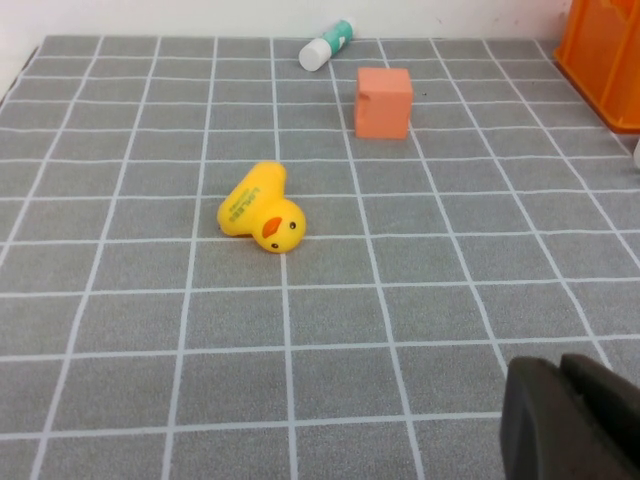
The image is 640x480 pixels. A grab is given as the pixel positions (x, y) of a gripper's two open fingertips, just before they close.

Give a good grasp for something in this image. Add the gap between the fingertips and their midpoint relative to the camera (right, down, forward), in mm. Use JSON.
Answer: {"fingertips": [[339, 113], [420, 116]], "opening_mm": 58, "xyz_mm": [46, -98, 441]}

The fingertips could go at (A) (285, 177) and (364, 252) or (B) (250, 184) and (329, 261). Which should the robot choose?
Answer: B

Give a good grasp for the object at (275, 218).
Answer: [[199, 230], [322, 227]]

